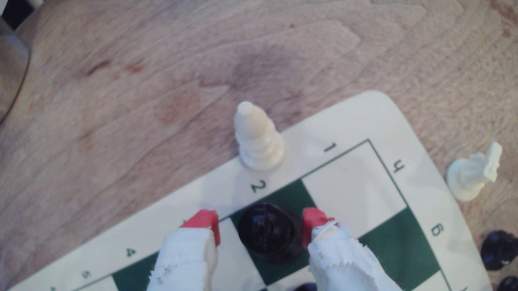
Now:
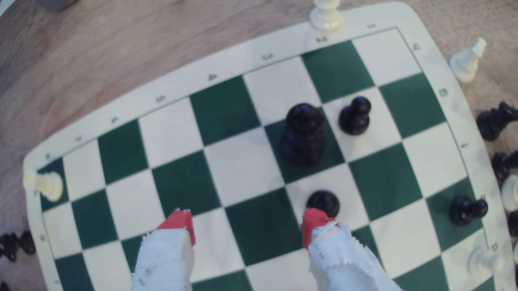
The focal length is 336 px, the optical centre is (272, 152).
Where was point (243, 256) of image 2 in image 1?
out of view
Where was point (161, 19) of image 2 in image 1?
[70, 162]
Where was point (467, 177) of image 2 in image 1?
out of view
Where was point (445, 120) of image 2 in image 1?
[439, 269]
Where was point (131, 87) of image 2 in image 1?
[58, 252]
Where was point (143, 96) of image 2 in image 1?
[71, 267]
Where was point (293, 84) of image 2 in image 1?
[227, 260]
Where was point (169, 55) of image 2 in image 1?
[85, 216]
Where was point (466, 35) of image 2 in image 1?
[468, 119]
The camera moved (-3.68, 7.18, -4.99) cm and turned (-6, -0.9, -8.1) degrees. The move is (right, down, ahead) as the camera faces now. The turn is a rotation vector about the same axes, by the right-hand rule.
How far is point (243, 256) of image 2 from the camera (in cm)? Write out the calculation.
Same point in image 1: out of view, so can't triangulate
Estimated depth: about 17.8 cm
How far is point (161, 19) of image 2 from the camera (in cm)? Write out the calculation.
Same point in image 1: (70, 162)
Lens distortion: too large to triangulate
Estimated depth: about 22.2 cm
